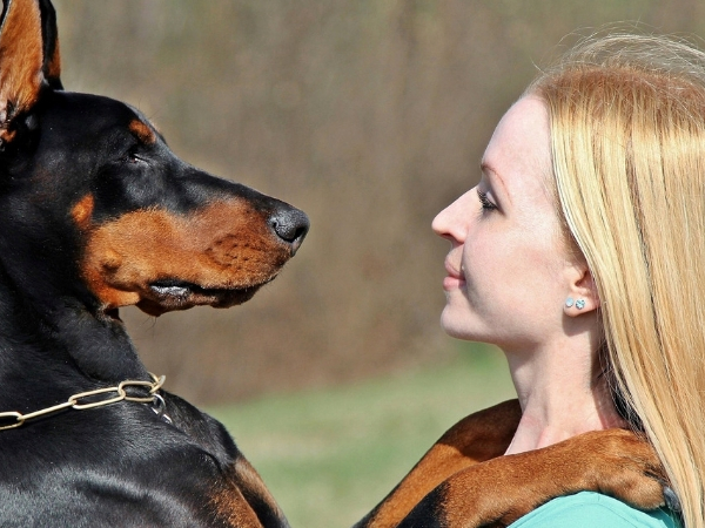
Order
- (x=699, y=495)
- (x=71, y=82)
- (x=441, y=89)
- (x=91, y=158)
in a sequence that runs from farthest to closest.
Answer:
(x=441, y=89) > (x=71, y=82) > (x=91, y=158) > (x=699, y=495)

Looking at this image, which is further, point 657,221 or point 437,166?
point 437,166

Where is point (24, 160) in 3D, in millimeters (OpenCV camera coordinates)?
(-1008, -319, 2975)

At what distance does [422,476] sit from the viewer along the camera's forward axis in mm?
3117

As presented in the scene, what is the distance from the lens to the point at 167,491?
268cm

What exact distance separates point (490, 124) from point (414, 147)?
3.45 feet

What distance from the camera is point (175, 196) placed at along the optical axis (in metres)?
3.20

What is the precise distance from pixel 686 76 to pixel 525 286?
73cm

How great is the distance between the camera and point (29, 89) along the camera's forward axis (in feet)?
9.56

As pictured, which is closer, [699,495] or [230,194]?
[699,495]

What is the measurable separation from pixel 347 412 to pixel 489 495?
27.8 feet

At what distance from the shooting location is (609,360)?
2.55 meters

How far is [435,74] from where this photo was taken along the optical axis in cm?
1299

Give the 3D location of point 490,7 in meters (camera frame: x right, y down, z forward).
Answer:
(1.79, -3.33, 12.77)

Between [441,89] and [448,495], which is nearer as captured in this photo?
[448,495]

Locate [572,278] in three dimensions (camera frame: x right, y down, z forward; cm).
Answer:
(55, 4, 246)

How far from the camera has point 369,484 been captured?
318 inches

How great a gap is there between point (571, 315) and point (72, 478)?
1.40 metres

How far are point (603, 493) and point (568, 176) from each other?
778mm

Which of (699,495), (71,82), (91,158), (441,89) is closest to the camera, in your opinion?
(699,495)

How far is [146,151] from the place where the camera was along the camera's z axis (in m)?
3.24

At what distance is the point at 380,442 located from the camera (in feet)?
31.4

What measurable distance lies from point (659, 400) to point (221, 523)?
3.96ft
